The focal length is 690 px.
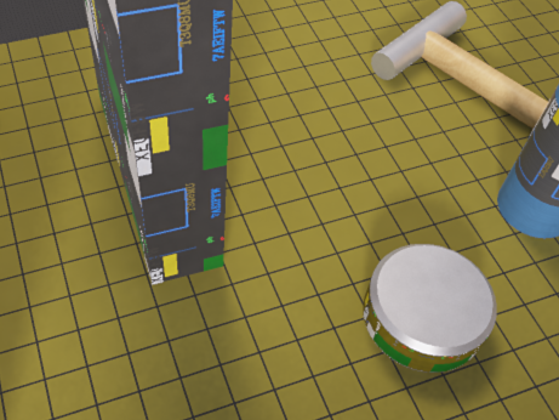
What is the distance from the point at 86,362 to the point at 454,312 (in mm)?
245

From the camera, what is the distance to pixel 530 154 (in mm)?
507

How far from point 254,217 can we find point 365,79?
0.616 feet

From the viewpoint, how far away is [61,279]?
489 mm

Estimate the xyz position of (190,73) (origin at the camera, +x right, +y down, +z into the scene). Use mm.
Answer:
(-44, -68, 344)

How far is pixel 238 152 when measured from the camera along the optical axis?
0.573 m

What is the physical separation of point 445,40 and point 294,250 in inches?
10.18

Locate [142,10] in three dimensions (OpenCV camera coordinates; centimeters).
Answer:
(-6.1, -8.8, 30.5)

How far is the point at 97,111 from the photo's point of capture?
0.587 meters

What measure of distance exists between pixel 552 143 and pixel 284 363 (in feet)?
0.771

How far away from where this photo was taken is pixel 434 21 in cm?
65.1

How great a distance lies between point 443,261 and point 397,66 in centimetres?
21.3

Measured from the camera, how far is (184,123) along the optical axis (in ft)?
1.219

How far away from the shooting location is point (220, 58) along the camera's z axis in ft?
1.127

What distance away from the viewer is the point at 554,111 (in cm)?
47.2

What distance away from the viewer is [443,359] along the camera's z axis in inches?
17.78

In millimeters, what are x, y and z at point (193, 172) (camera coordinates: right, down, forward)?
(-51, -22, 408)
